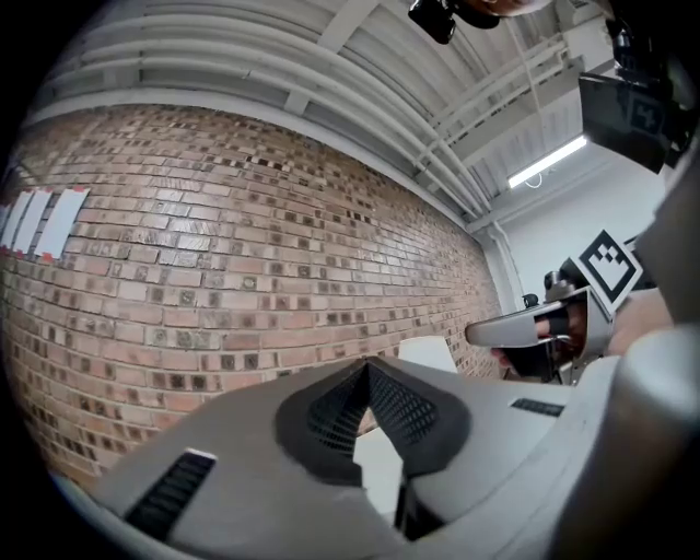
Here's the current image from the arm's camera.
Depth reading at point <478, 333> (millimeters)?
141 millimetres.

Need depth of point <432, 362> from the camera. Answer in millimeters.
391 millimetres.

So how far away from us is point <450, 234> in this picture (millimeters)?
1633 millimetres.

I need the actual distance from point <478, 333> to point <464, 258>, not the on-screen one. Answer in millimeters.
1908 millimetres.

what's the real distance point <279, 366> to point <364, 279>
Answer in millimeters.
484 millimetres.

